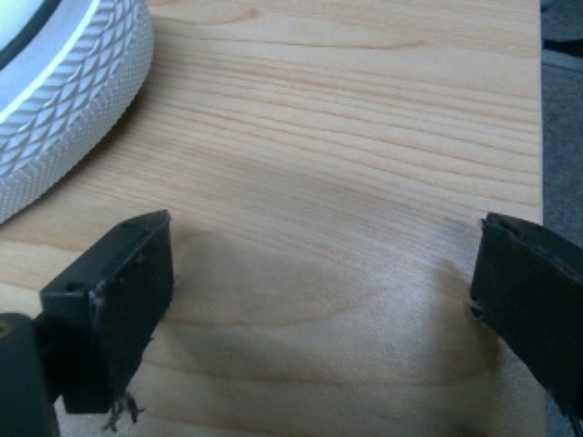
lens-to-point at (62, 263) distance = 10.7 centimetres
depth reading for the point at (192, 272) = 10.6 centimetres
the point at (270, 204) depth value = 11.7 centimetres
